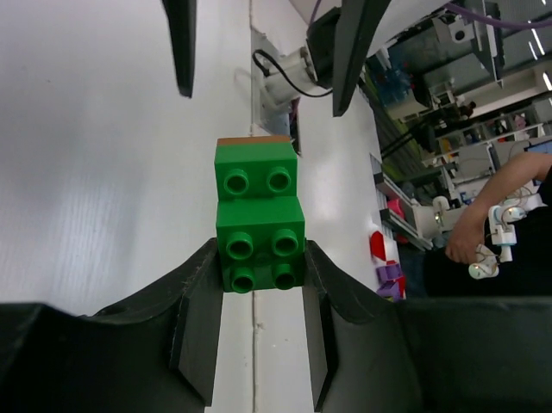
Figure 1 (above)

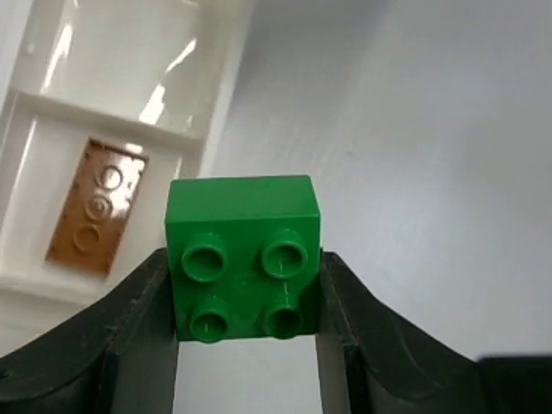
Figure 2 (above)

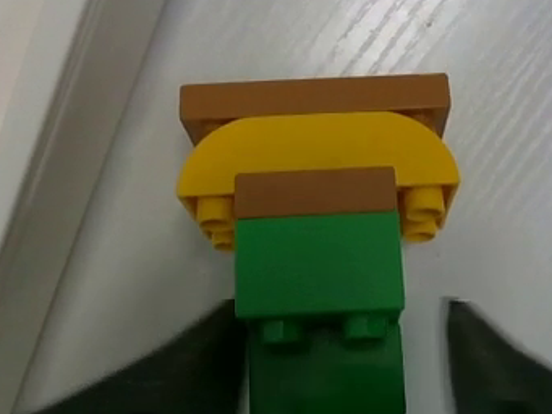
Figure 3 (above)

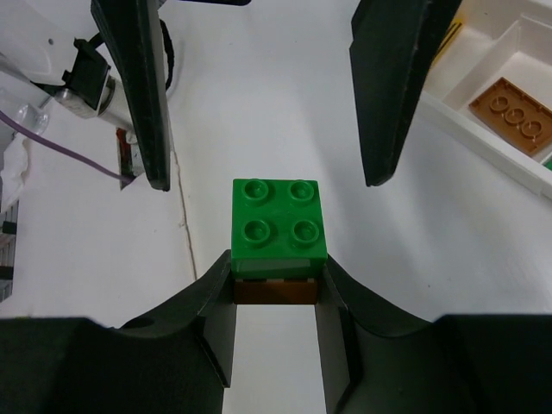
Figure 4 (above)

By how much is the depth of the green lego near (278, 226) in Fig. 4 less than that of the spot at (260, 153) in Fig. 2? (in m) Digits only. 0.218
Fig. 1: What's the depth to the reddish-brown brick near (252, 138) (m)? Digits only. 0.149
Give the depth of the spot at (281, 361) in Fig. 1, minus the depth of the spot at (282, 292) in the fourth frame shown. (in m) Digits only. 0.283
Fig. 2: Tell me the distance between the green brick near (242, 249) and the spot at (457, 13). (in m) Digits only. 0.303
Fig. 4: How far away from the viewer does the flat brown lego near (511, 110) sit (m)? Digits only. 0.263
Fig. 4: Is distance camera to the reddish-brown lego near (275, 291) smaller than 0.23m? Yes
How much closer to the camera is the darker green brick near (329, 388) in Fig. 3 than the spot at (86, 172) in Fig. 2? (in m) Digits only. 0.168
